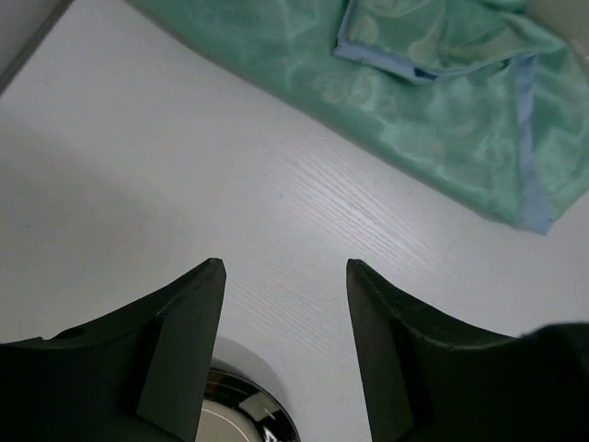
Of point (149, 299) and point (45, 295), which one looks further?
point (45, 295)

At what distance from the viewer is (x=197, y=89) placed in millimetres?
281

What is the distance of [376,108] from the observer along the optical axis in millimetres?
292

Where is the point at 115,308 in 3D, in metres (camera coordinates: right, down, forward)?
(-0.145, 0.066, 0.285)

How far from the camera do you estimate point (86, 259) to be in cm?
27.5

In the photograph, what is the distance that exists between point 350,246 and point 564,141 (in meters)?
0.244

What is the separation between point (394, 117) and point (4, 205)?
0.305 meters

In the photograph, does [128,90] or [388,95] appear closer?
[128,90]

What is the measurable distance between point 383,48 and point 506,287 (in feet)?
0.896

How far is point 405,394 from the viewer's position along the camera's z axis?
0.235 ft

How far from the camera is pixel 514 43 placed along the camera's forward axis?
303 mm

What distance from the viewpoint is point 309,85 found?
11.03 inches

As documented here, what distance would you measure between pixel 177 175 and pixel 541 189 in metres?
0.349

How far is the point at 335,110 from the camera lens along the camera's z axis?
29.0 cm

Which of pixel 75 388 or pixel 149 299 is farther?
pixel 149 299

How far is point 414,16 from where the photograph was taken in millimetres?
272

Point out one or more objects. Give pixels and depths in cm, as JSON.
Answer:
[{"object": "crumpled green cloth", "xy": [433, 102], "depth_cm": 30.6}, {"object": "table", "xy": [139, 166], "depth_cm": 27.7}]

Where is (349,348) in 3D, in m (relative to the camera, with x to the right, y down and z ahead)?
(0.049, 0.115, 0.339)
